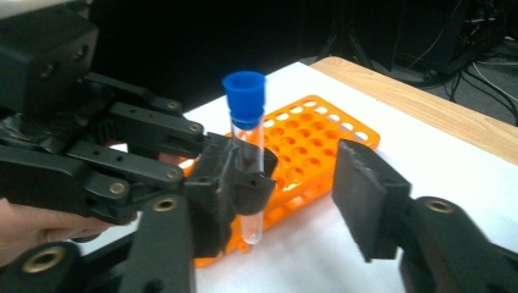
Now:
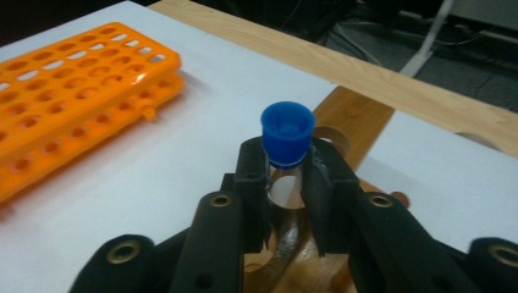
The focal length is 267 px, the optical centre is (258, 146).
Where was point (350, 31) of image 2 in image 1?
[491, 72]
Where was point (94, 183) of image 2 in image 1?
[307, 235]
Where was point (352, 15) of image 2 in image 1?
[496, 54]
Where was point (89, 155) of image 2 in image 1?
[298, 208]
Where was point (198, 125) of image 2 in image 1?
hidden
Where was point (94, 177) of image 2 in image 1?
[306, 230]
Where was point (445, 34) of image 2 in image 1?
out of view
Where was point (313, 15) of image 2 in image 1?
[447, 56]
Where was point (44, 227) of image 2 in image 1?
[277, 265]
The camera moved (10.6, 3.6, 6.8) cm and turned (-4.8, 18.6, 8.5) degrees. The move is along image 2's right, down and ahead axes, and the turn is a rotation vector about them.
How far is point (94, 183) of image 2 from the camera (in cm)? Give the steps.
Same point in image 1: (307, 235)
Lens distortion: small
With the camera's turn undone = (307, 235) rotated by (4.8, -18.6, -8.5) degrees = (230, 208)
Parallax in x = 230 − 94 = 136 px
Pixels from centre = 230 − 258 = -28 px
Depth = (focal length × move right − pixels from centre × move ahead) / parallax = (267 × 10.6 − (-28) × 6.8) / 136 = (2830.2 − (-190.4)) / 136 = 3020.6 / 136 = 22.2 cm
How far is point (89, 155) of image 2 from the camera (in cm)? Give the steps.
Same point in image 1: (298, 208)
Lens distortion: small
With the camera's turn undone = (298, 208) rotated by (4.8, -18.6, -8.5) degrees = (218, 185)
Parallax in x = 218 − 89 = 129 px
Pixels from centre = 218 − 258 = -40 px
Depth = (focal length × move right − pixels from centre × move ahead) / parallax = (267 × 10.6 − (-40) × 6.8) / 129 = (2830.2 − (-272)) / 129 = 3102.2 / 129 = 24.0 cm
